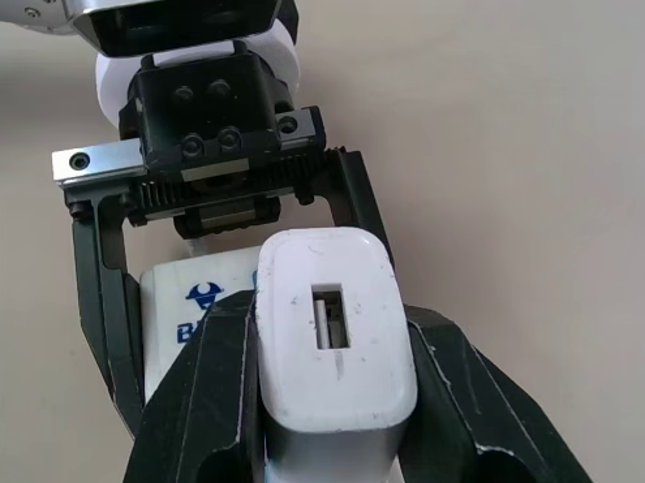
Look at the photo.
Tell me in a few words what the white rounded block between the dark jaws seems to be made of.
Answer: Hard, smooth plastic
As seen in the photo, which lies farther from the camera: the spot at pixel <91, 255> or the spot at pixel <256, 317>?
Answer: The spot at pixel <91, 255>.
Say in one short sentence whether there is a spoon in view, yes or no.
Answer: No, there is no spoon in view.
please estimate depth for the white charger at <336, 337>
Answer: 3.2 inches.
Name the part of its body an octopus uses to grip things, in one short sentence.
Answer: An octopus grips things with the suckers on its arms.
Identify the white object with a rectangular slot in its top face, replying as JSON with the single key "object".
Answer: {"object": "USB charger"}
